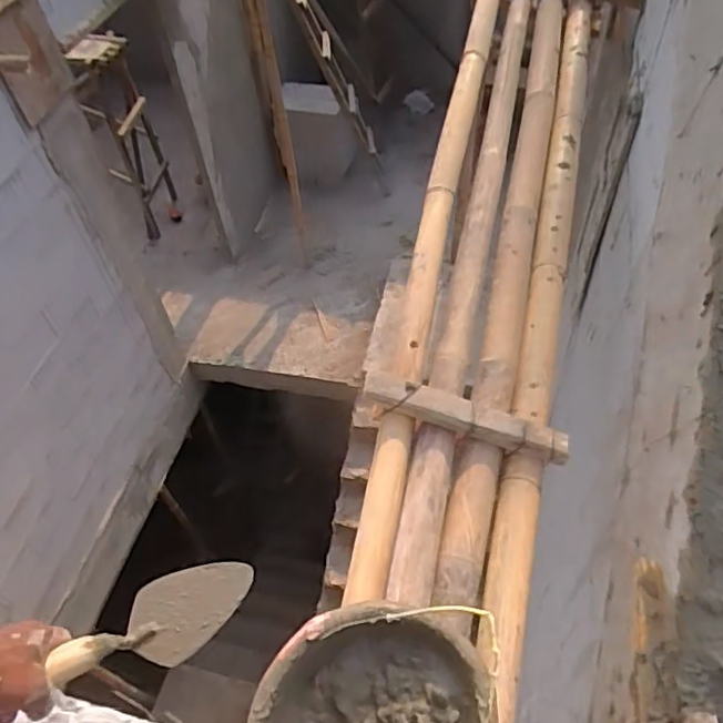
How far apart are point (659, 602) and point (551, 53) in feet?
5.20

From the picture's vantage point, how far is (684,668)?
2.836 ft

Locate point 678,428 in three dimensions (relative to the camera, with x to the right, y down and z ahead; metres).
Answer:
(0.497, 0.105, 0.992)

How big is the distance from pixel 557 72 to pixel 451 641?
164.3cm

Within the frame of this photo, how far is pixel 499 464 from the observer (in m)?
1.19

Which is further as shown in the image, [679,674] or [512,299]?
[512,299]

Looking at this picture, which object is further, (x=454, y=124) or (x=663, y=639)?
(x=454, y=124)

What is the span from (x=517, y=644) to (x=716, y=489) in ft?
1.28

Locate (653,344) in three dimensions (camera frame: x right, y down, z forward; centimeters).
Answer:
(56.3, -3.3, 121.6)

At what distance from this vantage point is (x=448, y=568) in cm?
107.9

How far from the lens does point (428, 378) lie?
1.25 metres

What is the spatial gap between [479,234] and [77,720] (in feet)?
4.14

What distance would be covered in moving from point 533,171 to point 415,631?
47.78 inches

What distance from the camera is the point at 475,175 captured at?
156.4 cm

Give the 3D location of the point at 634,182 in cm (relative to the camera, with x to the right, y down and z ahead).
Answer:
(76.3, -50.0, 176.3)

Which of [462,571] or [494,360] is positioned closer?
[462,571]

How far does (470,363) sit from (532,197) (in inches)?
21.14

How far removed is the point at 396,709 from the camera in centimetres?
82.5

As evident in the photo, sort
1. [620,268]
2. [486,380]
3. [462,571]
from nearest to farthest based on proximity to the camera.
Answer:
[462,571] < [486,380] < [620,268]

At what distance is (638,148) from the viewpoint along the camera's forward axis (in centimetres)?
172.9

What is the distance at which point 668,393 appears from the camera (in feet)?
3.63

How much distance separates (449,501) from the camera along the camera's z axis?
3.637 ft

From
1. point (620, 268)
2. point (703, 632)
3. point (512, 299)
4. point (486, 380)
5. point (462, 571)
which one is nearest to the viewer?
point (703, 632)
